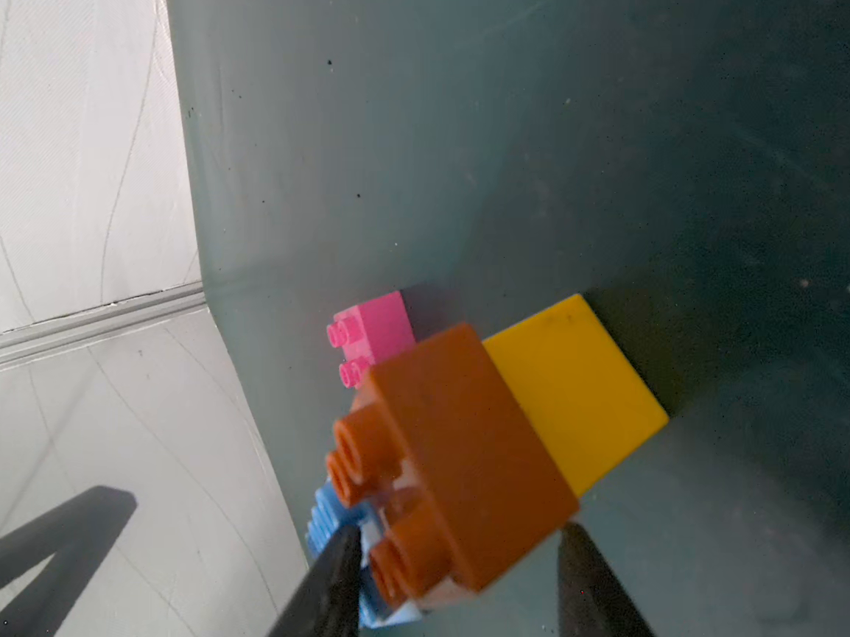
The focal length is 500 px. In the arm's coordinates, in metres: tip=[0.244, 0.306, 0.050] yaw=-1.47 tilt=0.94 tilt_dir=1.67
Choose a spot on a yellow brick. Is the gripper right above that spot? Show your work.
Yellow brick: pixel (571, 392)
Where the gripper would land: (449, 558)
Offset right in the image ≈ 0.000 m
Offset up in the image ≈ 0.023 m
Image right, in the arm's axes = (cos(yaw), sin(yaw)) = (cos(-1.47), sin(-1.47)) = (0.101, -0.995)
Image up, in the arm's axes = (-sin(yaw), cos(yaw)) = (0.995, 0.101)
Move = offset right · image right + offset up · image up = 0.000 · (0.101, -0.995) + 0.023 · (0.995, 0.101) = (0.023, 0.002) m
Target = tip + move = (0.244, 0.306) + (0.023, 0.002) = (0.267, 0.308) m
Length of the move = √(0.023² + 0.002²) = 0.023 m
Lined up (within 0.02 m)? 0.023 ≥ 0.02, so no
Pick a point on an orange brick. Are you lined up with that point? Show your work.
Orange brick: pixel (457, 453)
Where the gripper would land: (449, 558)
Offset right in the image ≈ 0.002 m
Offset up in the image ≈ 0.025 m
Image right, in the arm's axes = (cos(yaw), sin(yaw)) = (cos(-1.47), sin(-1.47)) = (0.101, -0.995)
Image up, in the arm's axes = (-sin(yaw), cos(yaw)) = (0.995, 0.101)
Move = offset right · image right + offset up · image up = 0.002 · (0.101, -0.995) + 0.025 · (0.995, 0.101) = (0.025, 0.001) m
Target = tip + move = (0.244, 0.306) + (0.025, 0.001) = (0.269, 0.307) m
Length of the move = √(0.025² + 0.001²) = 0.025 m
Lined up (within 0.02 m)? 0.025 ≥ 0.02, so no
